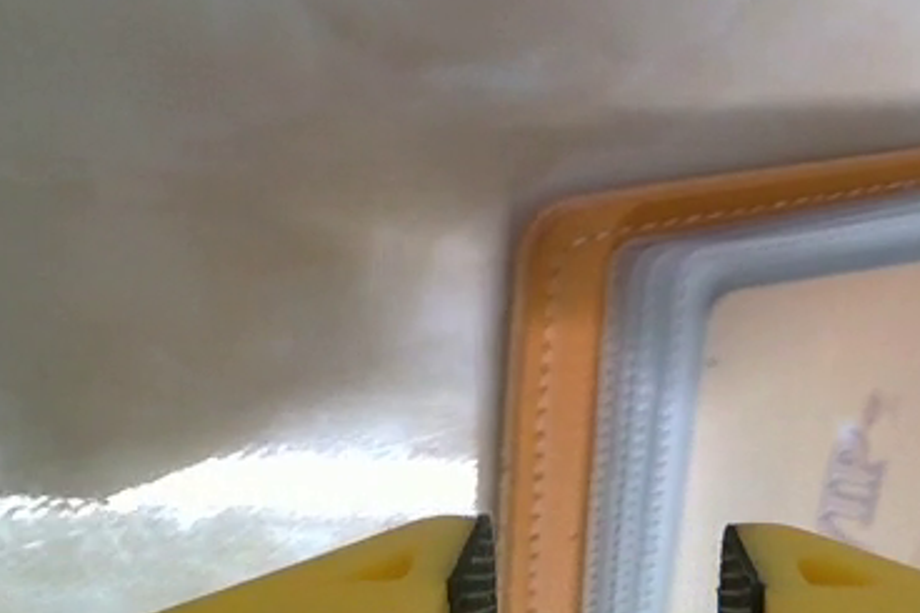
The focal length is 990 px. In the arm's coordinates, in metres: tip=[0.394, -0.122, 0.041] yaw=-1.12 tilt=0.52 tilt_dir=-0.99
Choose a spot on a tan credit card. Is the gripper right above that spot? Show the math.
Tan credit card: pixel (853, 399)
Going straight down, the gripper lands at: (519, 454)
Gap right in the image ~ 0.042 m
Gap up in the image ~ -0.001 m
Image right, in the arm's axes = (cos(yaw), sin(yaw)) = (cos(-1.12), sin(-1.12)) = (0.436, -0.900)
Image up, in the arm's axes = (-sin(yaw), cos(yaw)) = (0.900, 0.436)
Move = gap right * image right + gap up * image up = 0.042 * (0.436, -0.900) + (-0.001) * (0.900, 0.436) = (0.017, -0.038) m
Goal = tip + move = (0.394, -0.122) + (0.017, -0.038) = (0.411, -0.160) m
Distance to move = sqrt(0.017**2 + (-0.038)**2) = 0.042 m
Lined up (within 0.02 m)? 0.042 >= 0.02, so no
